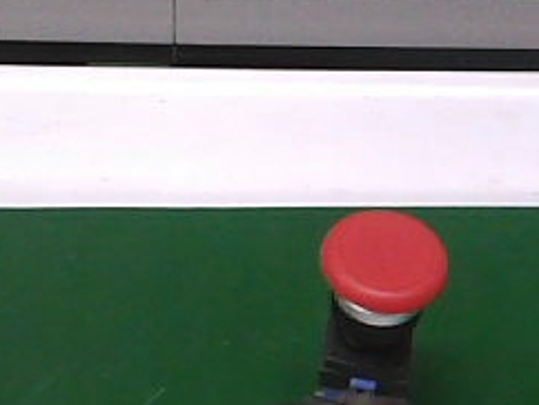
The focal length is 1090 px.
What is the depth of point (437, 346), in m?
0.39
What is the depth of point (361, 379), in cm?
36.6
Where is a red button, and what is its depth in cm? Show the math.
Pixel: (384, 261)
Endpoints: (321, 261), (446, 261)
Span in the image = 446 − 321 = 125 px
Real span ≈ 3.9 cm
Depth = focal length × real span ÷ span in the image = 1090 × 3.9 ÷ 125 = 34.0 cm
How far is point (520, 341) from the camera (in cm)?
39.9
